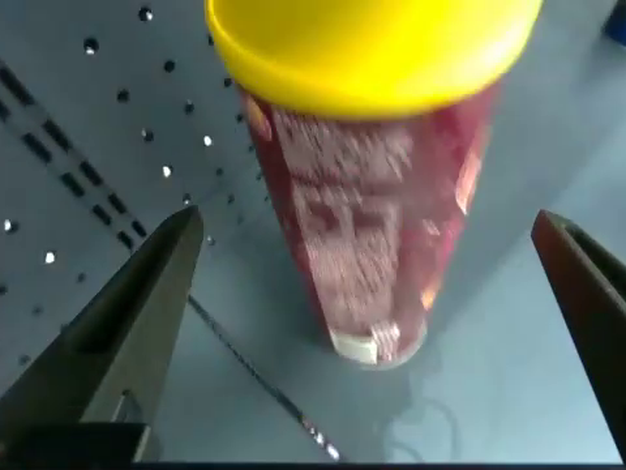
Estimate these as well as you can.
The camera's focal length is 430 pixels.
Question: Between pixel column 552, row 196 and pixel column 467, row 419, which is nearer the lens?
Answer: Pixel column 467, row 419, by the look of it.

Question: How far back from pixel column 191, row 253 is pixel column 549, row 122 along the optical axis?
Answer: 221 mm.

Question: So which is further, pixel column 356, row 259 or pixel column 218, row 162?
Answer: Pixel column 218, row 162.

